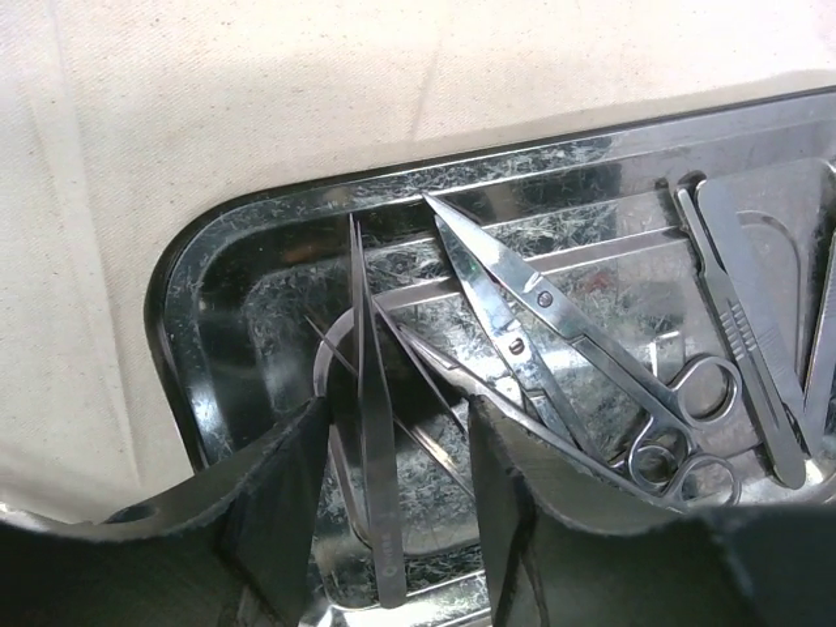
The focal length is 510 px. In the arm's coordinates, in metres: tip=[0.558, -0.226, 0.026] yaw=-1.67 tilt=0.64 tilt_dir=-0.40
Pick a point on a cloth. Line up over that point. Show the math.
Cloth: at (149, 111)
Going straight down, the gripper lands at: (395, 396)
Error right in the picture ≈ -0.059 m
Error up in the picture ≈ 0.079 m
Picture right, in the arm's axes = (cos(yaw), sin(yaw)) = (cos(-1.67), sin(-1.67)) = (-0.099, -0.995)
Picture up, in the arm's axes = (-sin(yaw), cos(yaw)) = (0.995, -0.099)
Move = error right * picture right + error up * picture up = -0.059 * (-0.099, -0.995) + 0.079 * (0.995, -0.099) = (0.084, 0.051) m
Target = tip + move = (0.558, -0.226) + (0.084, 0.051) = (0.642, -0.175) m
Length of the move = sqrt(0.084^2 + 0.051^2) = 0.098 m
Lined up before the move (within 0.02 m)? 0.098 >= 0.02, so no
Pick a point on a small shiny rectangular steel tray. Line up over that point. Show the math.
Small shiny rectangular steel tray: at (581, 205)
Going straight down, the gripper lands at: (395, 396)
Error right in the picture ≈ 0.058 m
Error up in the picture ≈ 0.056 m
Picture right, in the arm's axes = (cos(yaw), sin(yaw)) = (cos(-1.67), sin(-1.67)) = (-0.099, -0.995)
Picture up, in the arm's axes = (-sin(yaw), cos(yaw)) = (0.995, -0.099)
Move = error right * picture right + error up * picture up = 0.058 * (-0.099, -0.995) + 0.056 * (0.995, -0.099) = (0.050, -0.063) m
Target = tip + move = (0.558, -0.226) + (0.050, -0.063) = (0.608, -0.289) m
Length of the move = sqrt(0.050^2 + (-0.063)^2) = 0.080 m
Lined up before the move (within 0.02 m)? 0.080 >= 0.02, so no
